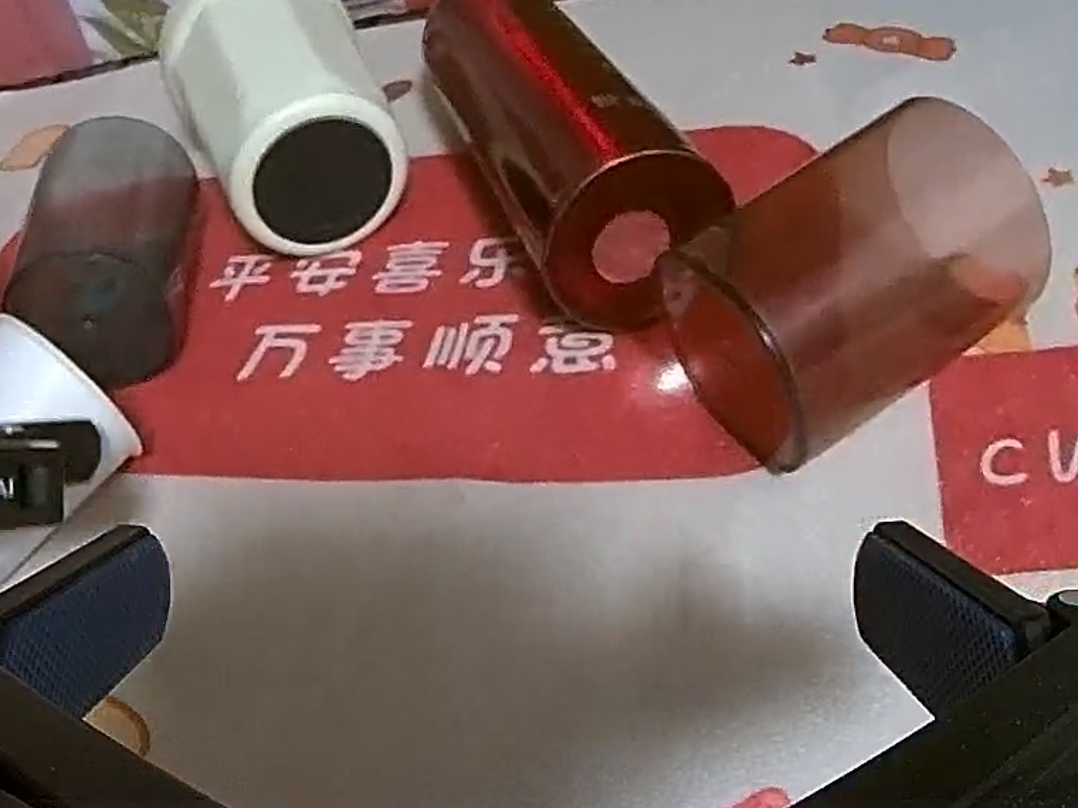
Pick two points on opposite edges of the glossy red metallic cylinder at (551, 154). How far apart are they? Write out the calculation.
True size ≈ 6.1 cm
Opposite edges: (499, 205), (629, 80)
Size in pixels = √((629 - 499)² + (205 - 80)²) = 180 px
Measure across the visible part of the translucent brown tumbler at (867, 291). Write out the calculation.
True size ≈ 6.5 cm
Opposite edges: (792, 174), (924, 379)
Size in pixels = √((924 - 792)² + (379 - 174)²) = 244 px
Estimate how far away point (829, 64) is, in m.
0.437
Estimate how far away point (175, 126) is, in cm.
54.1
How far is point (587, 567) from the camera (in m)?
0.269
